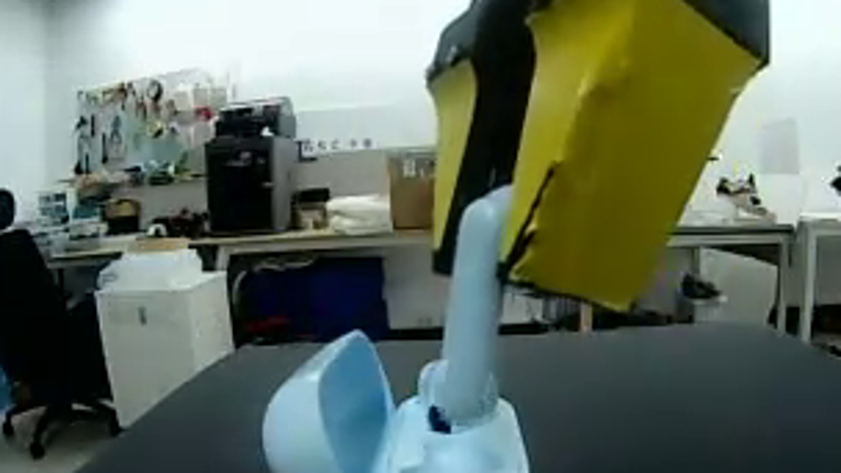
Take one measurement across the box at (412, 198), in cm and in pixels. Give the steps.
Physical span ~ 32.3 cm
Endpoints: (412, 153), (412, 228)
Apparent span = 228 - 153 = 75 px
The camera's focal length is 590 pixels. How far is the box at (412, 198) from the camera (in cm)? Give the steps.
Depth = focal length * physical span / apparent span = 590 * 32.3 / 75 = 254.1 cm
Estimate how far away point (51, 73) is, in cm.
300.4
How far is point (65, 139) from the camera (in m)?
3.052
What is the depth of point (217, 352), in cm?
225.3
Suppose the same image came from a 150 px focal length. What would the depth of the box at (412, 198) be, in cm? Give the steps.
Depth = focal length * physical span / apparent span = 150 * 32.3 / 75 = 64.6 cm
